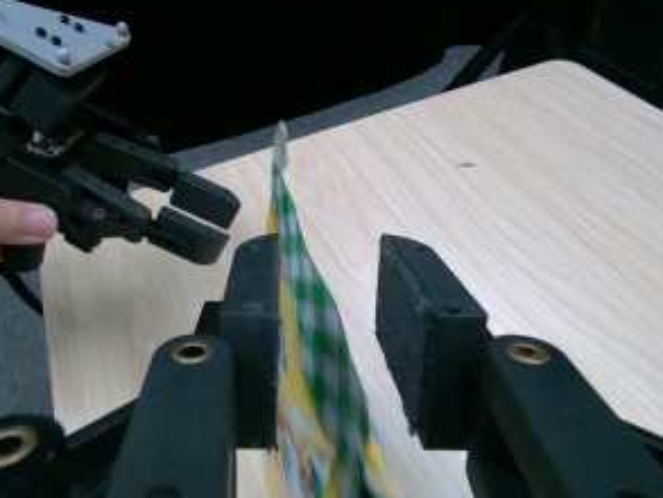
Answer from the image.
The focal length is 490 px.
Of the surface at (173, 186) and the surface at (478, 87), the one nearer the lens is the surface at (173, 186).
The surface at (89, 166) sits 26.8 cm from the camera.
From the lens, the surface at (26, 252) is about 27.4 cm away.
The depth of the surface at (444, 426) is 8.0 cm.
